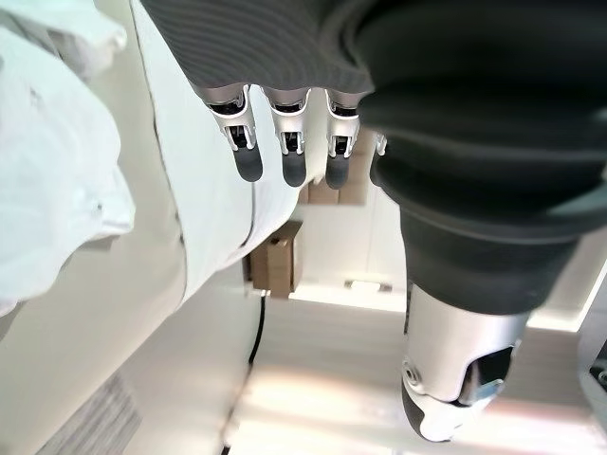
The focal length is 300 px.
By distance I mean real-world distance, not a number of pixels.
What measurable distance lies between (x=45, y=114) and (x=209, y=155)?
381 millimetres

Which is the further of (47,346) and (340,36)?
(47,346)

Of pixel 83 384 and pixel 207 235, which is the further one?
pixel 207 235

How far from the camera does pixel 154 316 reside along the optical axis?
47.9 cm

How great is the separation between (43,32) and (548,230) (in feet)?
1.110

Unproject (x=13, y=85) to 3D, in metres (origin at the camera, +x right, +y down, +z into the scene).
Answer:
(-0.175, -0.094, 0.172)

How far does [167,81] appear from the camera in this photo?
1.414 feet

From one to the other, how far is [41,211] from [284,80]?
0.219m

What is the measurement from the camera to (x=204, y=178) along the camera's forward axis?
0.557m

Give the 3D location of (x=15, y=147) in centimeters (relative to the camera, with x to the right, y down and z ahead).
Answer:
(-18.4, -6.2, 18.5)

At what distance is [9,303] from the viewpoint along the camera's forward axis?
200 mm

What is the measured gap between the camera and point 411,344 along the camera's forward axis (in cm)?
10.9

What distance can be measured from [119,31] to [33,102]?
12.5 cm

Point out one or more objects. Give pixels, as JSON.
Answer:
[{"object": "beige bed cover", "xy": [115, 312]}, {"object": "light floor", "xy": [322, 380]}]

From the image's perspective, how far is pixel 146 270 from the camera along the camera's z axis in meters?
0.437

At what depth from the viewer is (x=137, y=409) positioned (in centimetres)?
108.4

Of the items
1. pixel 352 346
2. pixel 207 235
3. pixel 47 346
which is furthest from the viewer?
pixel 352 346

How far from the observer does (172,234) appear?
48.3cm
